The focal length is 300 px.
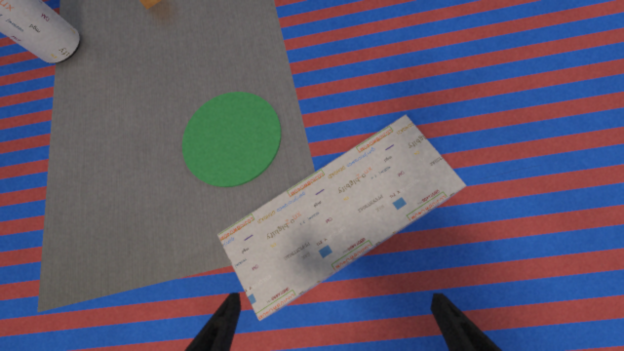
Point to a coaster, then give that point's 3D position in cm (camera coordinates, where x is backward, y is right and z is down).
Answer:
(231, 139), at (-28.9, -7.8, -3.5)

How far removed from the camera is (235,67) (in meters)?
0.319

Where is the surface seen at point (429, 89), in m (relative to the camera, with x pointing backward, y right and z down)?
(-0.279, 0.111, -0.081)

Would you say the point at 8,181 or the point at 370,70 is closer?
the point at 370,70

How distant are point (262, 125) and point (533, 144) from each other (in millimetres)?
239

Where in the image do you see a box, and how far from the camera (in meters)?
(337, 215), 0.208 meters

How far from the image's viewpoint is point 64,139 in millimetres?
323

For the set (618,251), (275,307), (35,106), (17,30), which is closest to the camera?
(275,307)

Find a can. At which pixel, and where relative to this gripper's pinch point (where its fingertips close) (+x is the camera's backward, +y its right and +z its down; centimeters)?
[38,29], offset (-19.8, -30.2, -20.6)

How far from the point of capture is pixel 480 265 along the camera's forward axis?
0.230 m

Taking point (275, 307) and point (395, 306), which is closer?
point (275, 307)

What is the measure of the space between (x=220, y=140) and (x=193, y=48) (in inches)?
5.00

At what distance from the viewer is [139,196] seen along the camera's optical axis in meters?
0.290

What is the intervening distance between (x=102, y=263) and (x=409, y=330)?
27.4cm

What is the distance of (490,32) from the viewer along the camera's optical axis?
0.288 meters

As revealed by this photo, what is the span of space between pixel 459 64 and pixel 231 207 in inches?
9.97

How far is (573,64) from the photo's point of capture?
26.6 cm

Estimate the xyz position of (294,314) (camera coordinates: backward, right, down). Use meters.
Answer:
(-0.238, -0.014, 0.112)

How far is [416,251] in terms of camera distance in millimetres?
239

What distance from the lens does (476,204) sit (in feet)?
0.798
